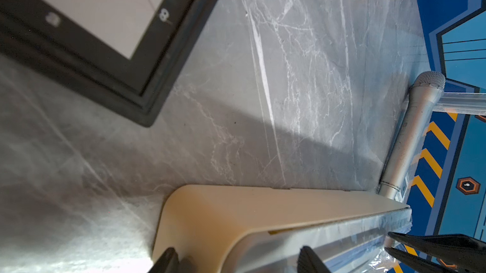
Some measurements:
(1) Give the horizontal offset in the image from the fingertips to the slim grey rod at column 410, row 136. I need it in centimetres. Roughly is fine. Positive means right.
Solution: 31
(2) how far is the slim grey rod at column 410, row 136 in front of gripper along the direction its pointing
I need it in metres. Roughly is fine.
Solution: 0.28
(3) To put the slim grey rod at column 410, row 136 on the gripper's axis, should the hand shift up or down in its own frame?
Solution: down
